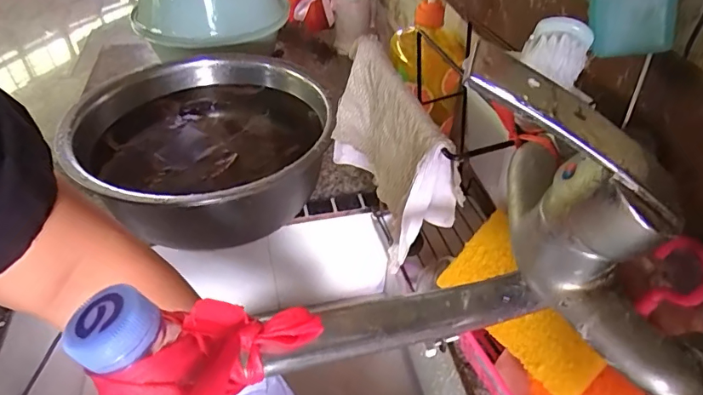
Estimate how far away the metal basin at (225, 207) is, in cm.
64.8
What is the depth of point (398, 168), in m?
0.393
